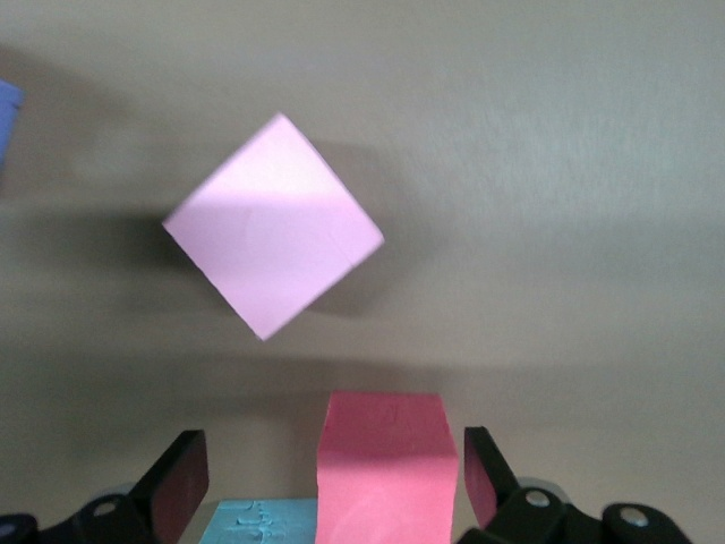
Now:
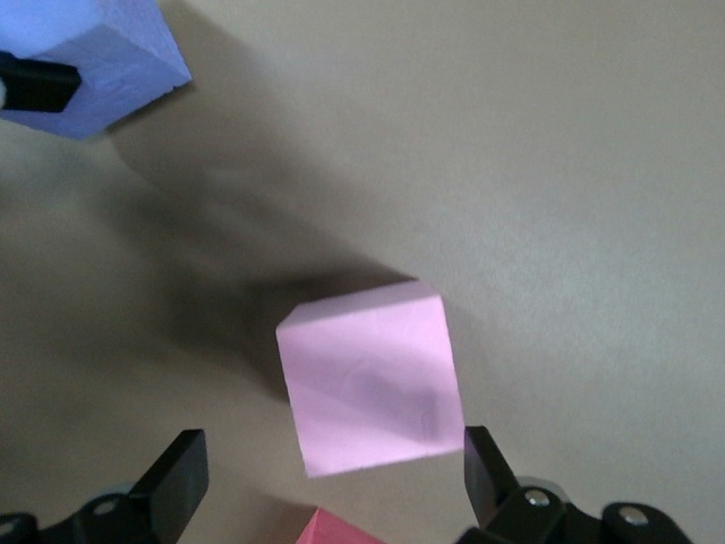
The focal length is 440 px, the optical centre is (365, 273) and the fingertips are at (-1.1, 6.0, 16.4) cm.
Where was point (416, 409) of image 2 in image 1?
[321, 231]
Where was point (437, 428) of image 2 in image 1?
[350, 238]
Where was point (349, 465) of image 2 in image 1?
[291, 310]
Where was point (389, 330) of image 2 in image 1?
[257, 171]
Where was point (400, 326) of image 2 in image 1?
[264, 163]
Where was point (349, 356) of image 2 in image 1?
[236, 211]
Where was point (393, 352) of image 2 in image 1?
[272, 189]
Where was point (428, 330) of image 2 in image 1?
[291, 153]
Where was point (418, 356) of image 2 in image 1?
[297, 182]
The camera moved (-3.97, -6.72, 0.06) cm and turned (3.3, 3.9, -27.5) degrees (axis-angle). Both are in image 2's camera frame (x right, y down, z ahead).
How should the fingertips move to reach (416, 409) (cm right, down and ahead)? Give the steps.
Same point in image 1: (321, 231)
Lens distortion: small
Without the rotation = (321, 231) rotated by (-3.3, -3.9, 27.5) degrees = (310, 233)
Disparity in y = 233 - 409 = -176 px
Pixels from centre = 233 - 273 = -40 px
Depth = (focal length * move down - pixels from centre * move ahead) / disparity = (440 * (-6.72) - (-40) * 0.06) / (-176) = (-2956.8 - (-2.4)) / (-176) = -2954.4 / (-176) = 16.8 cm
Right of the camera = (x - centre x) * depth / focal length = (416 - 365) * 16.8 / 440 = 1.9 cm
Down from the camera = (y - centre y) * depth / focal length = (409 - 273) * 16.8 / 440 = 5.2 cm
Offset = (right, down, depth) - fingertips = (1.9, 5.2, 16.8) - (-1.1, 6.0, 16.4) = (3.0, -0.8, 0.4) cm
Would the fingertips close on that exact spot? maybe
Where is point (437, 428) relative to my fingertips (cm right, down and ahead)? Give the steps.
Same point in image 1: (350, 238)
Lens distortion: small
Without the rotation = (350, 238) rotated by (-3.3, -3.9, 27.5) degrees = (333, 252)
Disparity in y = 252 - 428 = -176 px
Pixels from centre = 252 - 273 = -21 px
Depth = (focal length * move down - pixels from centre * move ahead) / disparity = (440 * (-6.72) - (-21) * 0.06) / (-176) = (-2956.8 - (-1.26)) / (-176) = -2955.54 / (-176) = 16.8 cm
Right of the camera = (x - centre x) * depth / focal length = (437 - 365) * 16.8 / 440 = 2.7 cm
Down from the camera = (y - centre y) * depth / focal length = (428 - 273) * 16.8 / 440 = 5.9 cm
Offset = (right, down, depth) - fingertips = (2.7, 5.9, 16.8) - (-1.1, 6.0, 16.4) = (3.8, -0.1, 0.4) cm
Would the fingertips close on that exact spot? maybe
